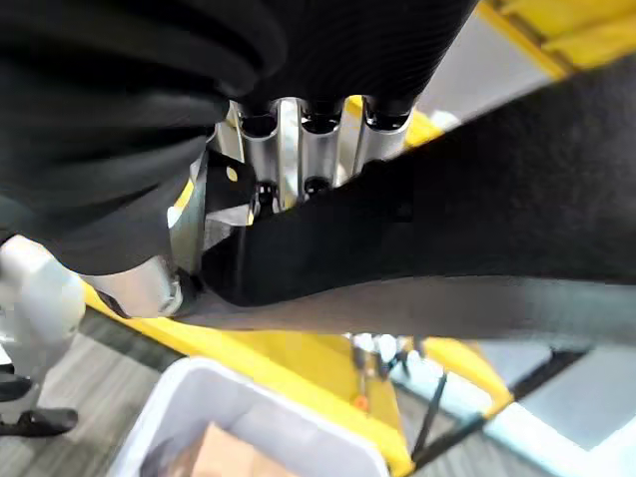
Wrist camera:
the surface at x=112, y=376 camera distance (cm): 70
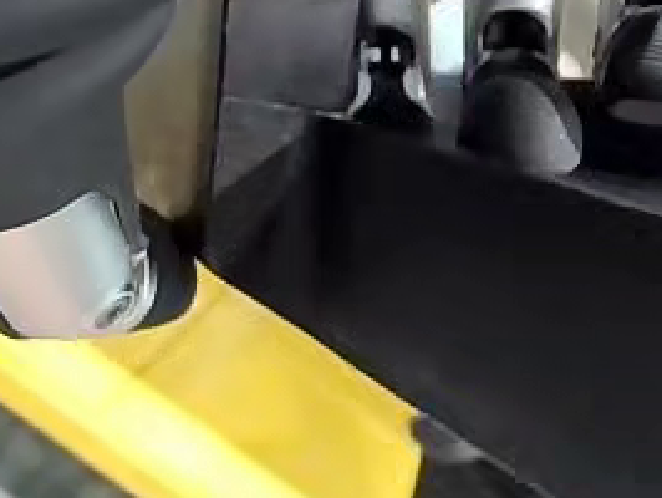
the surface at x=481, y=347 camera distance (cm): 11
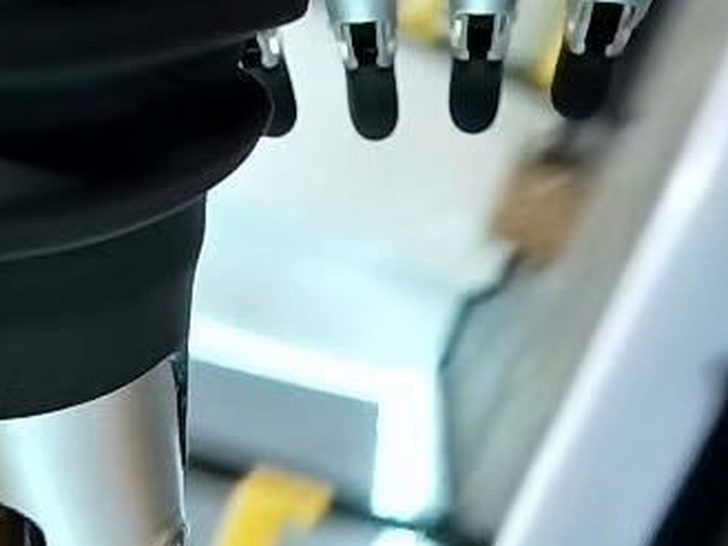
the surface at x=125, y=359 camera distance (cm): 8
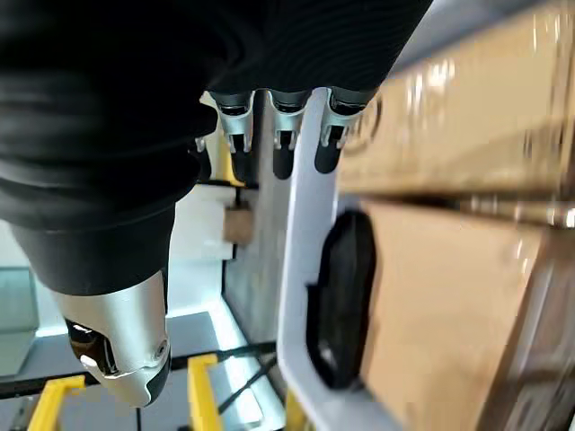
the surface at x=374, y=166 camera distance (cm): 34
